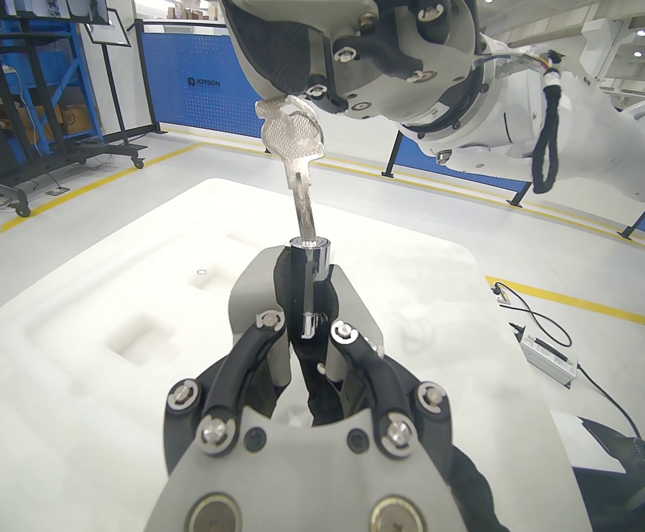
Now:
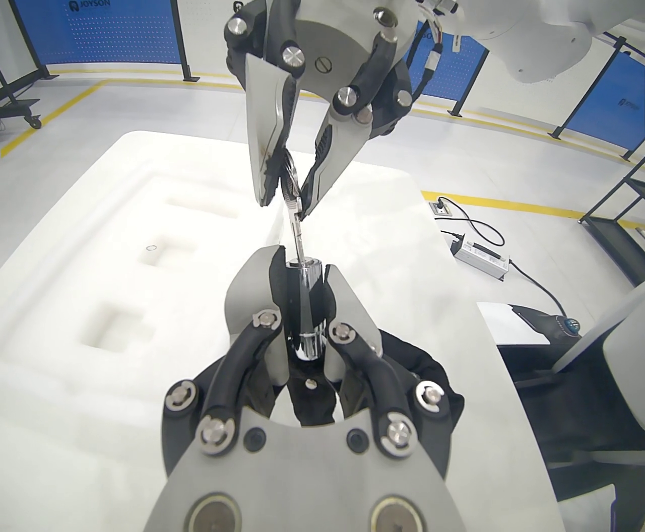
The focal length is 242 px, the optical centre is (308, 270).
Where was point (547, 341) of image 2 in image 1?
[623, 469]
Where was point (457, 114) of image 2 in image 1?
[517, 204]
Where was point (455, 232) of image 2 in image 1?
[514, 323]
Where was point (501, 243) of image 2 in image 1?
[567, 343]
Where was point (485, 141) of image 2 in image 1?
[548, 233]
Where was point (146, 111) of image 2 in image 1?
[229, 171]
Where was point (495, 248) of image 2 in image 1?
[560, 348]
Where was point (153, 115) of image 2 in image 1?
[234, 174]
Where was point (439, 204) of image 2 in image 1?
[496, 290]
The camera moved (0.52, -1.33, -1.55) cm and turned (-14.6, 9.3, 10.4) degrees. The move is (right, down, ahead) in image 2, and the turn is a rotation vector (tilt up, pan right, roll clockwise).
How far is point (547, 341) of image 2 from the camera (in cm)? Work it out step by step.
Match in image 1: (623, 469)
Lens distortion: too large to triangulate
Estimated depth ≈ 56.0 cm
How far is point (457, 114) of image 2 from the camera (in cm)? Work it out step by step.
Match in image 1: (517, 204)
Lens distortion: too large to triangulate
Estimated depth ≈ 253.1 cm
